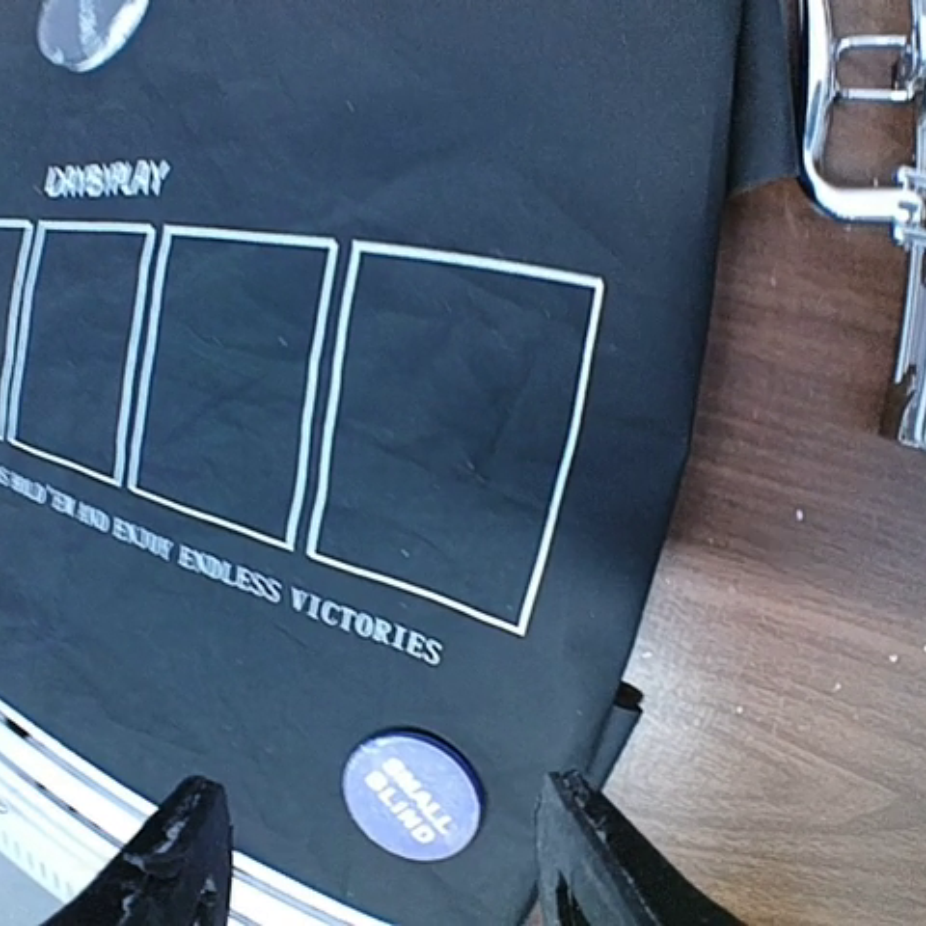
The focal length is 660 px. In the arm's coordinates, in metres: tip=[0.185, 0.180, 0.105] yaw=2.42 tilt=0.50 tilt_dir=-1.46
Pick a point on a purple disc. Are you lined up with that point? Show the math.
Purple disc: pixel (411, 789)
Where the gripper would land: (502, 630)
Gap right in the picture: about -0.027 m
Gap up in the picture: about -0.057 m
Picture right, in the arm's axes = (cos(yaw), sin(yaw)) = (cos(2.42), sin(2.42)) = (-0.751, 0.661)
Picture up, in the arm's axes = (-sin(yaw), cos(yaw)) = (-0.661, -0.751)
Move = gap right * picture right + gap up * picture up = -0.027 * (-0.751, 0.661) + (-0.057) * (-0.661, -0.751) = (0.058, 0.025) m
Target = tip + move = (0.185, 0.180) + (0.058, 0.025) = (0.243, 0.205) m
Distance to move = sqrt(0.058^2 + 0.025^2) = 0.063 m
Lined up (within 0.02 m)? 0.063 >= 0.02, so no
